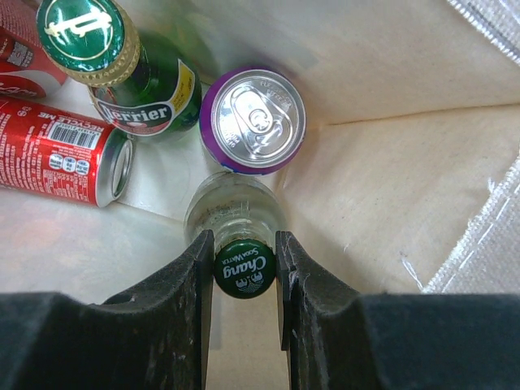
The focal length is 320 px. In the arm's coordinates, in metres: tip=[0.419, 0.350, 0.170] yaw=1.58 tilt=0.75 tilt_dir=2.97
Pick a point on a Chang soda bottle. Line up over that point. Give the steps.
Chang soda bottle: pixel (236, 207)
Where the gripper would land: (246, 235)
Gap right in the picture ≈ -0.002 m
Gap up in the picture ≈ 0.008 m
Picture right, in the arm's axes = (cos(yaw), sin(yaw)) = (cos(1.58), sin(1.58)) = (-0.009, 1.000)
Picture up, in the arm's axes = (-sin(yaw), cos(yaw)) = (-1.000, -0.009)
Move = gap right × picture right + gap up × picture up = -0.002 × (-0.009, 1.000) + 0.008 × (-1.000, -0.009) = (-0.008, -0.002) m
Target = tip + move = (0.419, 0.350) + (-0.008, -0.002) = (0.411, 0.348) m
Length of the move = √((-0.008)² + (-0.002)²) = 0.008 m
Lined up already (within 0.02 m)? 0.008 < 0.02, so yes
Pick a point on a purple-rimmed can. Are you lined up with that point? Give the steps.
Purple-rimmed can: pixel (253, 121)
Where the gripper would land: (246, 235)
Gap right in the picture ≈ 0.010 m
Gap up in the picture ≈ 0.055 m
Picture right, in the arm's axes = (cos(yaw), sin(yaw)) = (cos(1.58), sin(1.58)) = (-0.009, 1.000)
Picture up, in the arm's axes = (-sin(yaw), cos(yaw)) = (-1.000, -0.009)
Move = gap right × picture right + gap up × picture up = 0.010 × (-0.009, 1.000) + 0.055 × (-1.000, -0.009) = (-0.055, 0.010) m
Target = tip + move = (0.419, 0.350) + (-0.055, 0.010) = (0.364, 0.360) m
Length of the move = √((-0.055)² + 0.010²) = 0.056 m
Lined up (within 0.02 m)? 0.056 ≥ 0.02, so no
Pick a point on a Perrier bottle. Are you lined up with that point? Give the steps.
Perrier bottle: pixel (139, 77)
Where the gripper would land: (246, 235)
Gap right in the picture ≈ -0.044 m
Gap up in the picture ≈ 0.068 m
Picture right, in the arm's axes = (cos(yaw), sin(yaw)) = (cos(1.58), sin(1.58)) = (-0.009, 1.000)
Picture up, in the arm's axes = (-sin(yaw), cos(yaw)) = (-1.000, -0.009)
Move = gap right × picture right + gap up × picture up = -0.044 × (-0.009, 1.000) + 0.068 × (-1.000, -0.009) = (-0.068, -0.045) m
Target = tip + move = (0.419, 0.350) + (-0.068, -0.045) = (0.351, 0.305) m
Length of the move = √((-0.068)² + (-0.045)²) = 0.082 m
Lined up (within 0.02 m)? 0.082 ≥ 0.02, so no
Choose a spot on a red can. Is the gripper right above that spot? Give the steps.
Red can: pixel (61, 149)
Where the gripper would land: (246, 235)
Gap right in the picture ≈ -0.111 m
Gap up in the picture ≈ 0.040 m
Picture right, in the arm's axes = (cos(yaw), sin(yaw)) = (cos(1.58), sin(1.58)) = (-0.009, 1.000)
Picture up, in the arm's axes = (-sin(yaw), cos(yaw)) = (-1.000, -0.009)
Move = gap right × picture right + gap up × picture up = -0.111 × (-0.009, 1.000) + 0.040 × (-1.000, -0.009) = (-0.039, -0.111) m
Target = tip + move = (0.419, 0.350) + (-0.039, -0.111) = (0.380, 0.239) m
Length of the move = √((-0.039)² + (-0.111)²) = 0.118 m
Lined up (within 0.02 m)? 0.118 ≥ 0.02, so no
